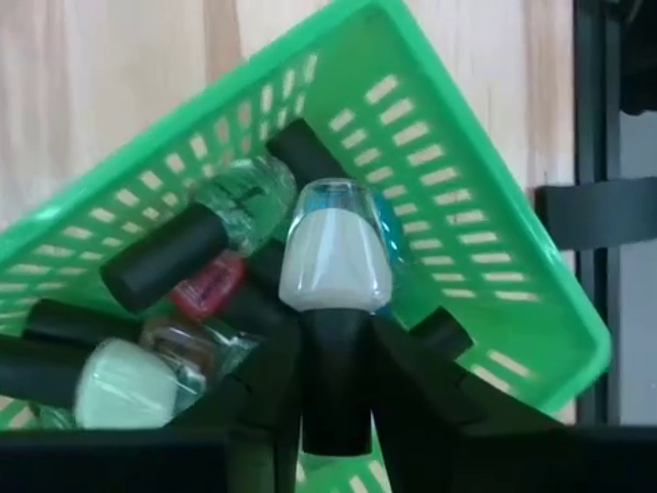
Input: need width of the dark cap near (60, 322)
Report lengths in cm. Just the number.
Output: 1.1
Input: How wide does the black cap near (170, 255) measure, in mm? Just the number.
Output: 15
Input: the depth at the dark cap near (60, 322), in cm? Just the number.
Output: 12.5
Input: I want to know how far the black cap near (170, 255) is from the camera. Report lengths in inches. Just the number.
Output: 4.7
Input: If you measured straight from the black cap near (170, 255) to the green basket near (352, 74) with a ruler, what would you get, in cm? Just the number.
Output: 6.8
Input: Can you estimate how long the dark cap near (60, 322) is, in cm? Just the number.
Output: 3.1
